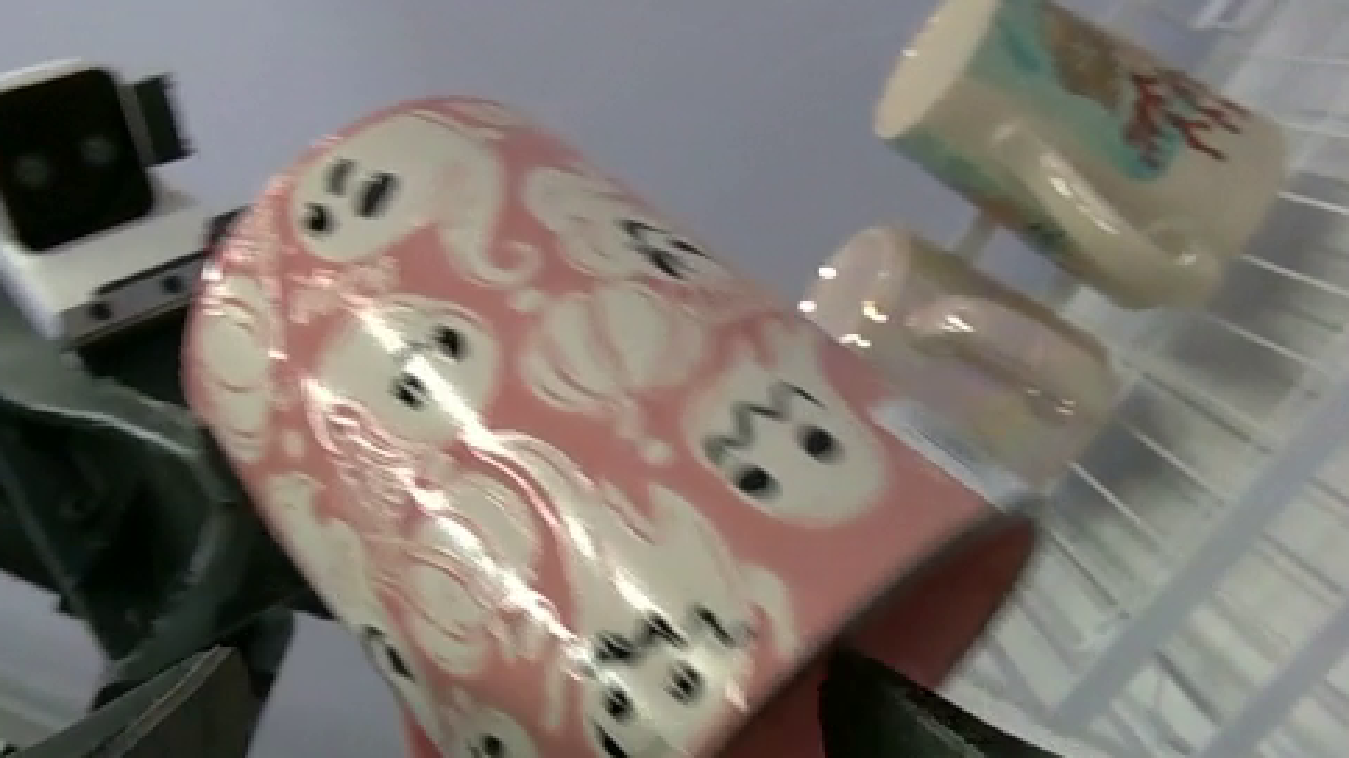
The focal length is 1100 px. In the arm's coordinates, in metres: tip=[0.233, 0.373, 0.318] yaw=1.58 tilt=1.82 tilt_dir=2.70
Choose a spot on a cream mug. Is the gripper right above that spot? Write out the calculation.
Cream mug: at (1077, 98)
Going straight down, the gripper lands at: (527, 650)
Error right in the image ~ 0.162 m
Error up in the image ~ 0.307 m
Image right, in the arm's axes = (cos(yaw), sin(yaw)) = (cos(1.58), sin(1.58)) = (-0.009, 1.000)
Image up, in the arm's axes = (-sin(yaw), cos(yaw)) = (-1.000, -0.009)
Move = error right * image right + error up * image up = 0.162 * (-0.009, 1.000) + 0.307 * (-1.000, -0.009) = (-0.308, 0.159) m
Target = tip + move = (0.233, 0.373) + (-0.308, 0.159) = (-0.075, 0.532) m
Length of the move = sqrt((-0.308)**2 + 0.159**2) = 0.347 m
Lined up (within 0.02 m)? 0.347 >= 0.02, so no
